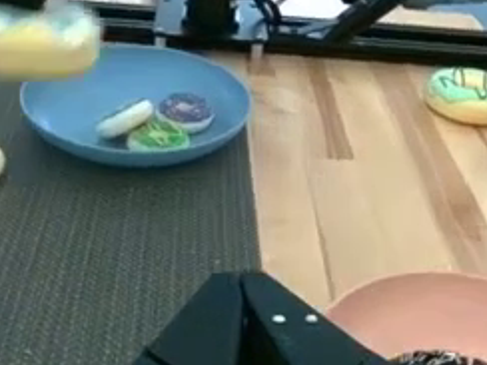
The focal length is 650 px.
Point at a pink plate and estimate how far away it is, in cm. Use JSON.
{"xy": [426, 312], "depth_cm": 39.3}
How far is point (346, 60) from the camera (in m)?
0.75
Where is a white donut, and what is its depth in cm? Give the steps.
Pixel: (132, 114)
Opposite edges: (99, 133), (152, 106)
Size in pixels = √((152 - 99)² + (133 - 106)²) = 59 px
Real size ≈ 5.0 cm
Depth = focal length × real size / size in pixels = 650 × 5.0 / 59 = 55.1 cm
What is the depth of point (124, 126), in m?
0.53
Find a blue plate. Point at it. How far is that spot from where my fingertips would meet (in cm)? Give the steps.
Where the fingertips would meet: at (244, 305), depth ≈ 11.0 cm
Blue plate: at (142, 72), depth ≈ 65.1 cm
Forward = object depth - fingertip depth = 65.1 - 11.0 = 54.1 cm
Right of the fingertips ≈ -5.2 cm
Down from the fingertips ≈ -13.9 cm
Distance = √(forward² + right² + down²) = √(54.1² + (-5.2)² + (-13.9)²) = 56.1 cm
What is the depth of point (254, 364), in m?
0.09
